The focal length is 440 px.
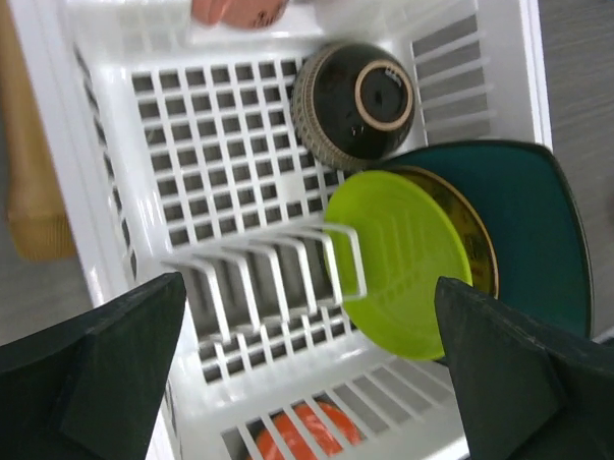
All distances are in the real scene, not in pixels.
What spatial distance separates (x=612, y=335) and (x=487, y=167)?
0.470m

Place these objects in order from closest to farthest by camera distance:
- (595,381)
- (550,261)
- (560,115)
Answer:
(595,381), (550,261), (560,115)

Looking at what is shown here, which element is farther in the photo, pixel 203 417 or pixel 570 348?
pixel 203 417

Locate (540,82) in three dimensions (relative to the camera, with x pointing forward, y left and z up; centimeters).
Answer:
(30.8, -16.7, 10.5)

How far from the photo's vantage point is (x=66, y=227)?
294 mm

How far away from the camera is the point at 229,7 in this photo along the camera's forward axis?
0.297 m

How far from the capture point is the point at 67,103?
19.7 cm

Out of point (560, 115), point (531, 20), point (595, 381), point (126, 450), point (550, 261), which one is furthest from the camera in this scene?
point (560, 115)

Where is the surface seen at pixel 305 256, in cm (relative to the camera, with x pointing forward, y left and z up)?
(34.5, 0.1, -2.1)

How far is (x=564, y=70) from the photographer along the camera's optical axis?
0.520 metres

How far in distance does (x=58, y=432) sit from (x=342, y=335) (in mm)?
355

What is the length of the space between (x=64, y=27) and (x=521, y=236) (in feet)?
0.922

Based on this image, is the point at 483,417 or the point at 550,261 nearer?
the point at 483,417

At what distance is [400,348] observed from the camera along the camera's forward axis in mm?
351

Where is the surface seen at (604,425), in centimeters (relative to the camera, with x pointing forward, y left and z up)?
(6.1, -4.2, -2.8)

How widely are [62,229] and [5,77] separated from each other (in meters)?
0.104

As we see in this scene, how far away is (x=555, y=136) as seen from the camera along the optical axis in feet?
1.716

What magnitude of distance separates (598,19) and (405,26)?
1.108ft

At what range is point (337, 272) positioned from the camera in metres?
0.377

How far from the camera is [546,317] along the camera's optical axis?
0.287 meters

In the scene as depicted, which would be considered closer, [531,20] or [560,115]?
[531,20]

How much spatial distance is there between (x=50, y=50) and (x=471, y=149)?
249 mm

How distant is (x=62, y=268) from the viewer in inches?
13.01
